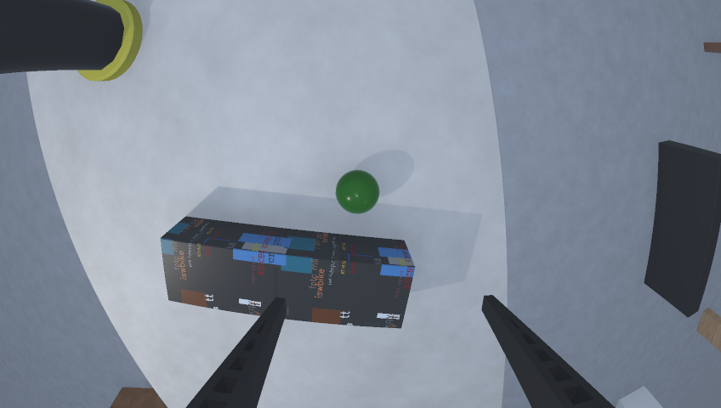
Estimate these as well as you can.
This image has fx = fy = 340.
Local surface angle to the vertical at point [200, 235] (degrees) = 0
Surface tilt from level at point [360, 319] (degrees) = 0
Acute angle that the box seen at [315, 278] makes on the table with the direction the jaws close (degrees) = 7
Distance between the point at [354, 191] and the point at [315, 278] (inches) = 3
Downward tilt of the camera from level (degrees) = 72
